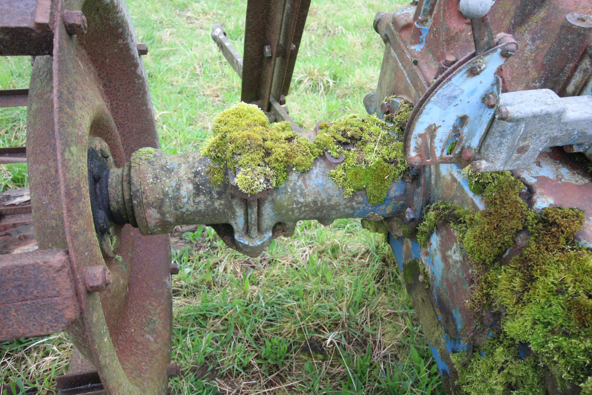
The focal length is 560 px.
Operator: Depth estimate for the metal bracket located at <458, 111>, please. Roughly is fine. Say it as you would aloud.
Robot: Eight hundred fifty-seven millimetres
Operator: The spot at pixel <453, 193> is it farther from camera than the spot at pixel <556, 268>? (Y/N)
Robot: Y
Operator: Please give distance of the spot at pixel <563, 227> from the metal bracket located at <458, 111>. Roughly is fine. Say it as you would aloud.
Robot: Two hundred thirty-seven millimetres
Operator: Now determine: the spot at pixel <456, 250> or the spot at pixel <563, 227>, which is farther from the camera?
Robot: The spot at pixel <456, 250>
